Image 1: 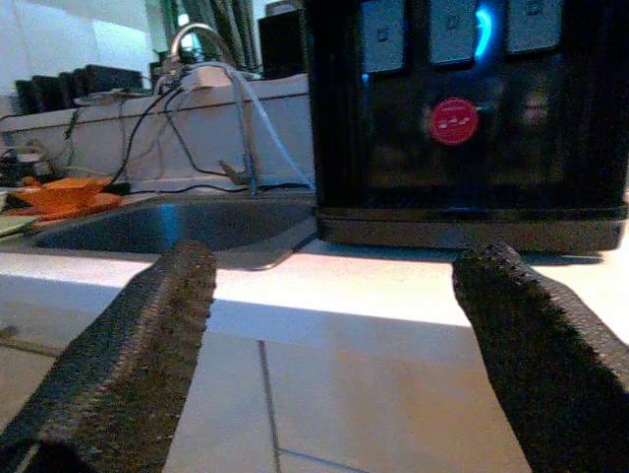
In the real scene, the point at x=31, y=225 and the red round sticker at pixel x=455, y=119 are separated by 0.758 metres, point to point.
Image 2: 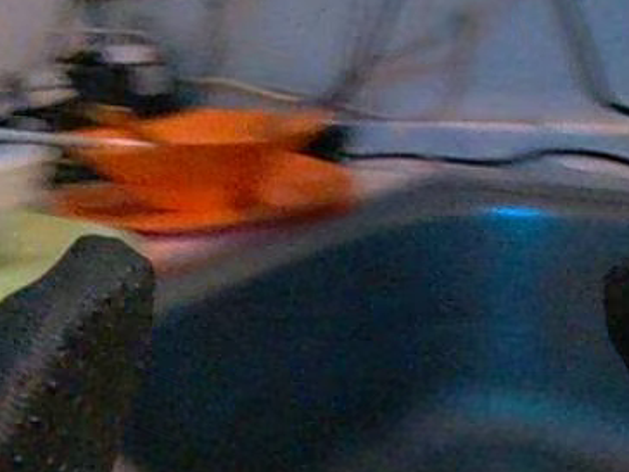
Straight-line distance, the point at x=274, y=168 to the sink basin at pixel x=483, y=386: 0.215 metres.
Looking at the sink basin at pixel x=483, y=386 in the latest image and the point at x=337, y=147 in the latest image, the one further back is the point at x=337, y=147 in the latest image.
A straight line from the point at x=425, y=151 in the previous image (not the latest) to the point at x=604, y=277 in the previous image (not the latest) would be 0.200 metres long.
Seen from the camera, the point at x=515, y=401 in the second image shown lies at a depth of 0.482 metres.
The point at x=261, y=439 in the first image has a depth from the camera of 0.393 metres.
